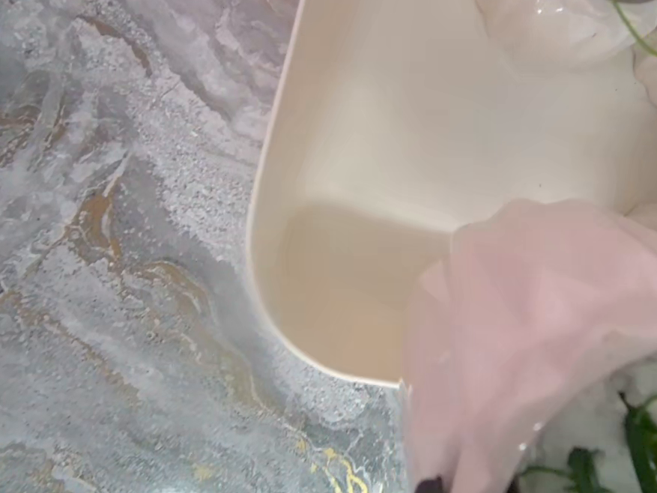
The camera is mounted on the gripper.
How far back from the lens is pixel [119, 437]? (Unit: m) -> It's 0.281 m away.
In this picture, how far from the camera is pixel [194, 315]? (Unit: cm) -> About 27.6 cm from the camera.
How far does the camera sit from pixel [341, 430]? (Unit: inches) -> Roughly 10.8 in from the viewpoint.
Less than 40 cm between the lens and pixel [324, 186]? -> yes
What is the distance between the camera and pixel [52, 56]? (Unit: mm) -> Looks like 274 mm.
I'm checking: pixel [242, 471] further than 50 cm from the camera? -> no
